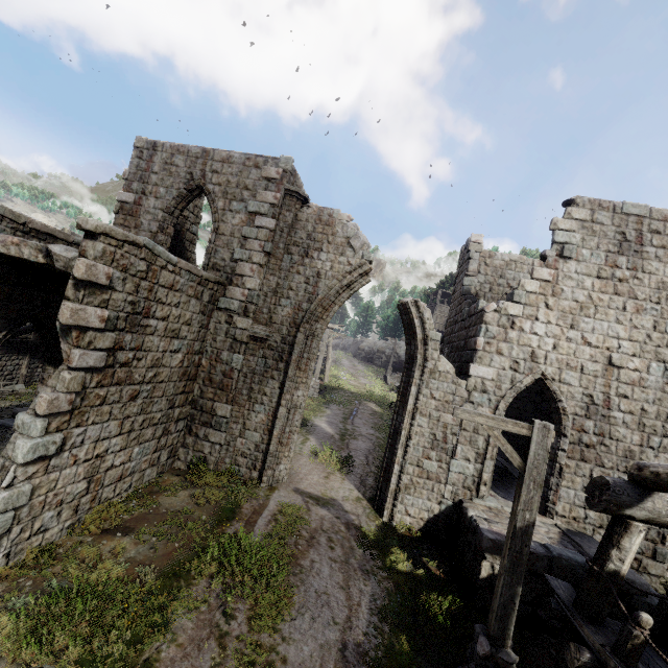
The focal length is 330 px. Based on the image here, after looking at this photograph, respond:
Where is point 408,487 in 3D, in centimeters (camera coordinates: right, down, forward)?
(228, 471, 1021)

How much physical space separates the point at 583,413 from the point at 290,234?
10.6m

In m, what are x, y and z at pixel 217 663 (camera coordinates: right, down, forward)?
(-1.81, 5.13, 5.20)

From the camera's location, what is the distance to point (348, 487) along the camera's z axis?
37.7 feet

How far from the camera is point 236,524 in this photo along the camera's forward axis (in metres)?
8.49

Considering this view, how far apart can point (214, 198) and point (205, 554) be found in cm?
1030

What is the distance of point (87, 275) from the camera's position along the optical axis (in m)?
6.17

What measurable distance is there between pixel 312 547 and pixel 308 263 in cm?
819

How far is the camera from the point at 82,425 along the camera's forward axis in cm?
695

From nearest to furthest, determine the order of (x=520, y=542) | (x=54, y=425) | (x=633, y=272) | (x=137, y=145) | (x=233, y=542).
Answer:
(x=520, y=542)
(x=54, y=425)
(x=233, y=542)
(x=633, y=272)
(x=137, y=145)

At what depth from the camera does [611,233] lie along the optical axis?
33.2 ft

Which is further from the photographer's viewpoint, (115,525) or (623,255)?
(623,255)

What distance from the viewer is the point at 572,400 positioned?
983cm

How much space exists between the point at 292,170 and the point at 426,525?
12.2 meters

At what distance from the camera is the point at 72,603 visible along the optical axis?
18.1 feet

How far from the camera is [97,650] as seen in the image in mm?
5043

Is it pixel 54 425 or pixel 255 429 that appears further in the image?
pixel 255 429

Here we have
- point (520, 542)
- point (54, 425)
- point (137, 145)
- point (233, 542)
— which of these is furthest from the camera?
point (137, 145)

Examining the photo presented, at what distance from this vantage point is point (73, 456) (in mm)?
6898

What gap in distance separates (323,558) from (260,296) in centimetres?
758

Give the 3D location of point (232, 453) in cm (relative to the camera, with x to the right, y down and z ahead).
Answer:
(-330, 388, 1084)

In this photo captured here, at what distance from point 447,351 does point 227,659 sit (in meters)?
12.1
